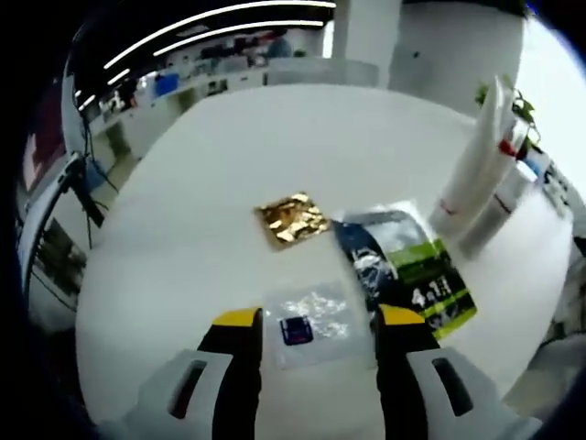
The spot at [242, 243] has a depth from the camera of 7.2 in.
The depth of the spot at [327, 277] is 6.4 in.
As for the spot at [237, 138] and the spot at [235, 216], the farther away is the spot at [237, 138].
Between the spot at [346, 135] and the spot at [278, 338], the more distant from the lens is the spot at [346, 135].
From the viewpoint of this photo, the spot at [149, 273] is 5.9 in away.
A straight line from the spot at [327, 277] to the spot at [235, 216] would be 4.7 in long.
